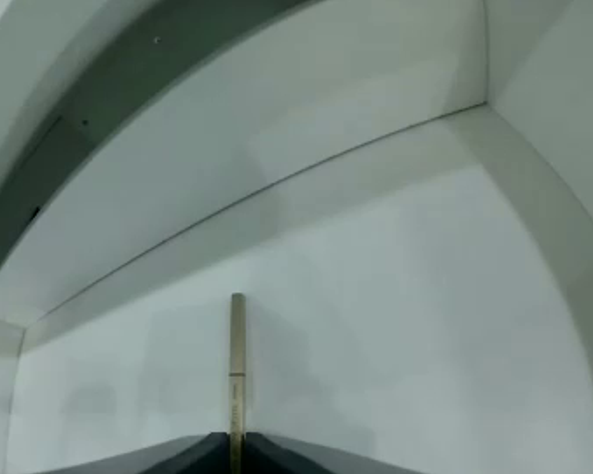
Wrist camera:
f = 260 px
camera depth of point (374, 190): 141 mm.
camera depth of point (177, 133): 126 mm.
camera depth of point (426, 464): 67 mm.
camera depth of point (436, 396): 80 mm.
camera depth of point (168, 143): 129 mm.
